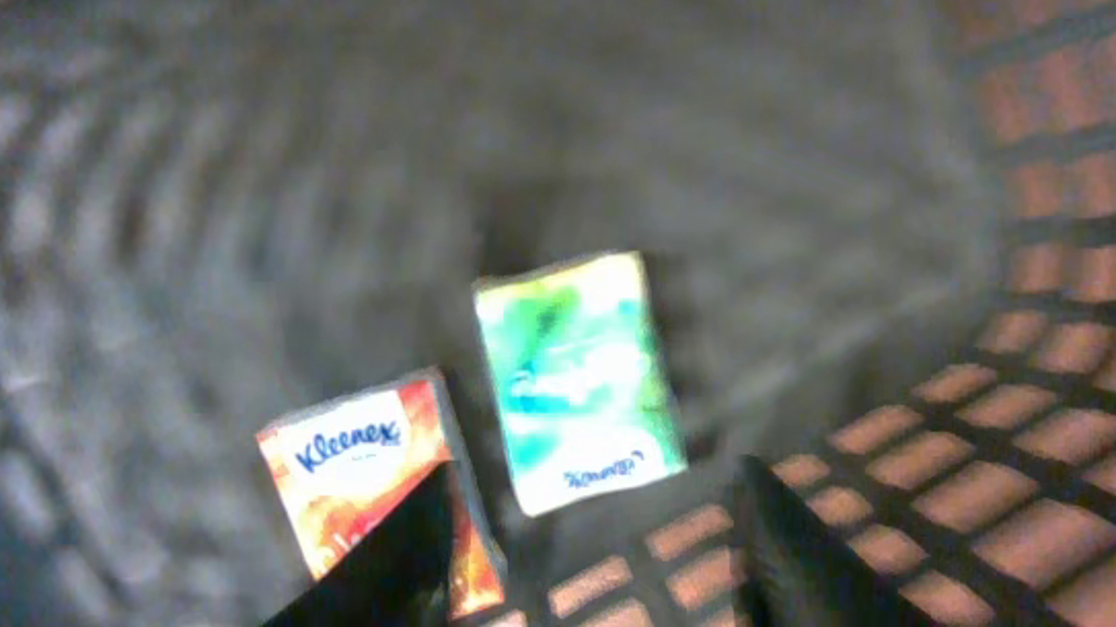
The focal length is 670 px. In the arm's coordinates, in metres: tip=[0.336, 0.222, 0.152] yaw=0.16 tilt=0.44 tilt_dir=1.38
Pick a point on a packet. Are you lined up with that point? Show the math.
Packet: pixel (586, 408)
Going straight down, the gripper lands at: (537, 344)
Error right in the image ≈ 0.017 m
Error up in the image ≈ -0.021 m
Image right, in the arm's axes = (cos(yaw), sin(yaw)) = (cos(0.16), sin(0.16)) = (0.987, 0.159)
Image up, in the arm's axes = (-sin(yaw), cos(yaw)) = (-0.159, 0.987)
Move = error right × image right + error up × image up = 0.017 × (0.987, 0.159) + (-0.021) × (-0.159, 0.987) = (0.020, -0.018) m
Goal = tip + move = (0.336, 0.222) + (0.020, -0.018) = (0.356, 0.204) m
Distance to move = √(0.020² + (-0.018)²) = 0.027 m
Lined up (within 0.02 m)? 0.027 ≥ 0.02, so no
